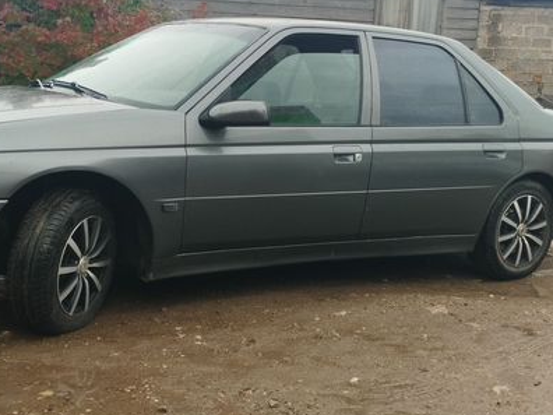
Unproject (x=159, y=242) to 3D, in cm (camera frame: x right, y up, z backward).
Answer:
(-59, -18, -464)

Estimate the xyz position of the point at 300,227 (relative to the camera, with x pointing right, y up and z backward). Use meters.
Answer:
(0.14, -0.11, -5.17)

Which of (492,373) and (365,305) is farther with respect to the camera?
(365,305)

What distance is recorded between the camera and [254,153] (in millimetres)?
4886

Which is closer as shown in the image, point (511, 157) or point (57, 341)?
point (57, 341)

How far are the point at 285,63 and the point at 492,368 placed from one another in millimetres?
1960

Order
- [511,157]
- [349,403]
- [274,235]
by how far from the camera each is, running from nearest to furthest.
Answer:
[349,403], [274,235], [511,157]

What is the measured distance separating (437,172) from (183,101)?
1.73 m

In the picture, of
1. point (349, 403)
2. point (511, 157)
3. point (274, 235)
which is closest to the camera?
point (349, 403)

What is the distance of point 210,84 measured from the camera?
190 inches

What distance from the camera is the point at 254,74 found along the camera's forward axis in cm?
498

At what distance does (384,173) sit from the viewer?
5.41m

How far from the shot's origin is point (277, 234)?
5090mm

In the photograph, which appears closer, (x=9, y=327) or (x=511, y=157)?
(x=9, y=327)

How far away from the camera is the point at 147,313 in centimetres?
490

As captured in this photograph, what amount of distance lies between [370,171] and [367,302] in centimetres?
78

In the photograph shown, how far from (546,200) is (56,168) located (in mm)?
3528

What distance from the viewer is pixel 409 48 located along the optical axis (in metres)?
5.77

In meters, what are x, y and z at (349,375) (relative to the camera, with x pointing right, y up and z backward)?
(0.34, -0.78, -4.31)

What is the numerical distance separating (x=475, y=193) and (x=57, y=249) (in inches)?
110

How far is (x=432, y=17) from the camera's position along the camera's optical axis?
17.9m

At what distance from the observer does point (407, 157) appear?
5499 mm

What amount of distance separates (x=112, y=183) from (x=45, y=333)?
0.79m
